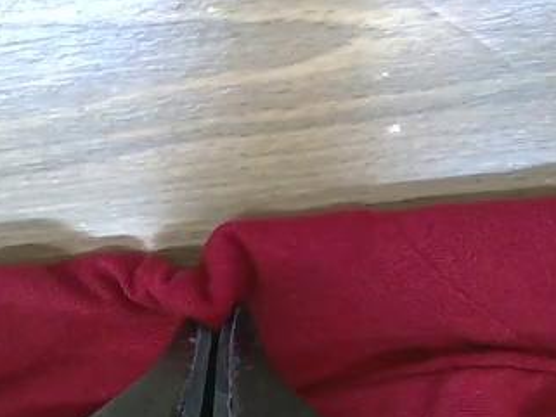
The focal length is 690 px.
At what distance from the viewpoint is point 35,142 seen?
0.456 ft

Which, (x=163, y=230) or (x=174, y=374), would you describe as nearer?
(x=174, y=374)

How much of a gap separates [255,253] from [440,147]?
4.2 centimetres

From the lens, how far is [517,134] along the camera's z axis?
5.40 inches

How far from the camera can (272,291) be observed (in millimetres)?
138

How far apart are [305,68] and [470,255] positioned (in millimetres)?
48

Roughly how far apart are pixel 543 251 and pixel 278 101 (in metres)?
0.06

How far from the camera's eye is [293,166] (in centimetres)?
14.0

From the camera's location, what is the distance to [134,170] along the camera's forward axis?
0.14 metres

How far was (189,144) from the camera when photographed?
0.14m

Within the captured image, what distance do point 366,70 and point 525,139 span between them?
0.113 ft

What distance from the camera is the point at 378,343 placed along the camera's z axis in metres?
0.14

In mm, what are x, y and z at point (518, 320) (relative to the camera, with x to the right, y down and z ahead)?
(47, 22, 135)

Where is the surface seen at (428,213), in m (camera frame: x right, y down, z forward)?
(0.029, 0.001, 0.134)

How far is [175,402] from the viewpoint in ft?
0.30

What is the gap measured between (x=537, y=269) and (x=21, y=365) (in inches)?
4.21

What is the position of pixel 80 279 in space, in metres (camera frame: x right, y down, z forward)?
(-0.041, 0.015, 0.140)

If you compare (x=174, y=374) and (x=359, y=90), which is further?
(x=359, y=90)

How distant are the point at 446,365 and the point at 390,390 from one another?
0.040 feet

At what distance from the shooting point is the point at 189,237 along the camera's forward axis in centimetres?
14.5
